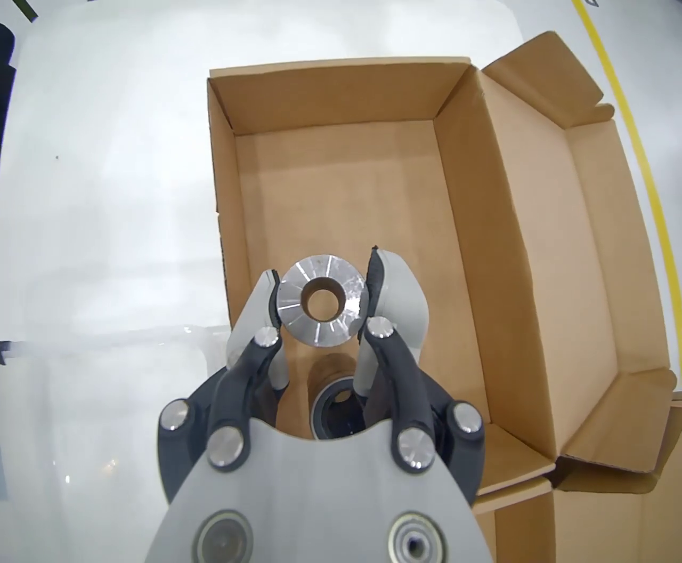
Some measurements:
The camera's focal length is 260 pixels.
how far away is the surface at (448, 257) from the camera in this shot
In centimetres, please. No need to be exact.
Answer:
24 centimetres
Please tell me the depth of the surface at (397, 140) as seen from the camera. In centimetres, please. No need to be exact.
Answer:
25 centimetres
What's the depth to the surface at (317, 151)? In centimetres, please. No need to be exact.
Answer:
24 centimetres
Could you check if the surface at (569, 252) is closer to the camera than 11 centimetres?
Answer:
nope
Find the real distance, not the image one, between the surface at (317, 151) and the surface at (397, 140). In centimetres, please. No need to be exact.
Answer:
8 centimetres
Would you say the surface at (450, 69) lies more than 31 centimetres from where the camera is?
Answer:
nope
